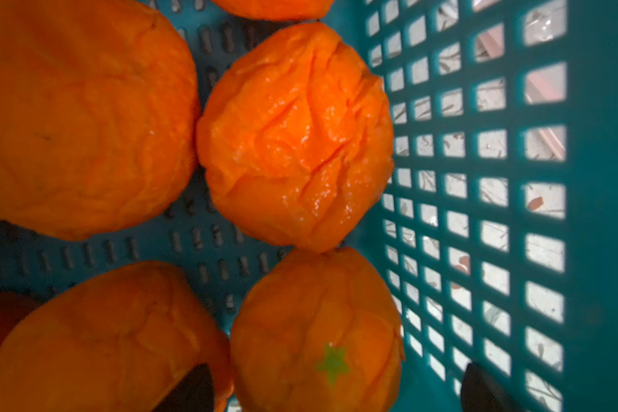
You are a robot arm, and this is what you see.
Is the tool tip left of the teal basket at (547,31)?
Yes
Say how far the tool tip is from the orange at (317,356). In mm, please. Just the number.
15
